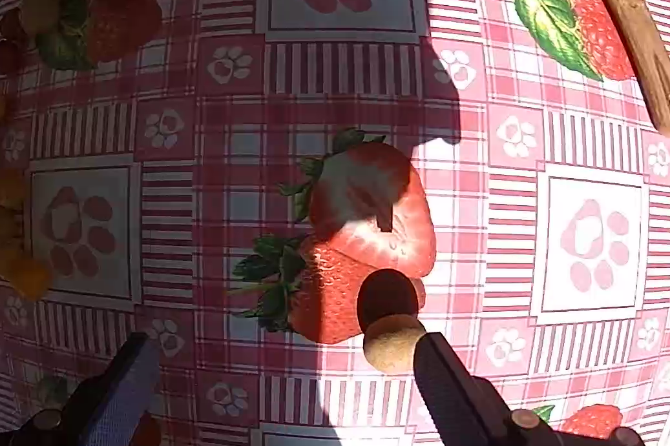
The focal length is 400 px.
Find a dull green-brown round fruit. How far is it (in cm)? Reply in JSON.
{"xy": [41, 11], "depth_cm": 15.1}
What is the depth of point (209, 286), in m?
0.166
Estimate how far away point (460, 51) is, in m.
0.147
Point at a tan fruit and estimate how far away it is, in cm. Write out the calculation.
Pixel: (389, 340)
Opposite edges: (380, 371), (402, 314)
Span in pixels = sqrt((402 - 380)^2 + (371 - 314)^2) = 61 px
Real span ≈ 2.3 cm
Depth = focal length * real span / span in pixels = 400 * 2.3 / 61 = 15.1 cm
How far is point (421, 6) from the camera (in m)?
0.148
